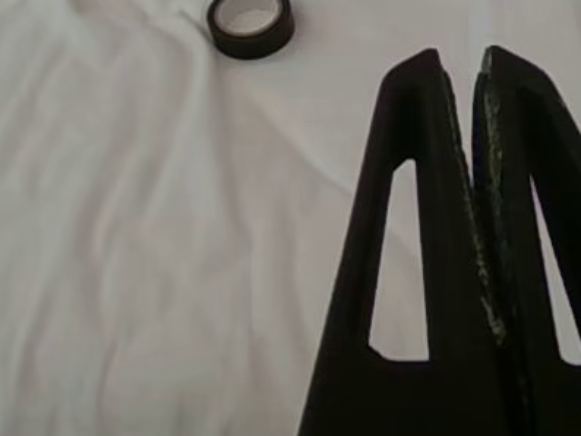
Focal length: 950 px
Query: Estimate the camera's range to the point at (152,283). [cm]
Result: 48.6
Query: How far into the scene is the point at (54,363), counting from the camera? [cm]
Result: 47.5
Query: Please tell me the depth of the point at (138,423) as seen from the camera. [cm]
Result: 45.6
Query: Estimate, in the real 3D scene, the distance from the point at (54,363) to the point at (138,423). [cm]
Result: 5.3
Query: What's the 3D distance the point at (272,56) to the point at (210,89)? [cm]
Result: 4.9
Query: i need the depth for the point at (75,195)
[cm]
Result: 52.7
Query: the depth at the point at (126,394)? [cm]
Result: 46.1
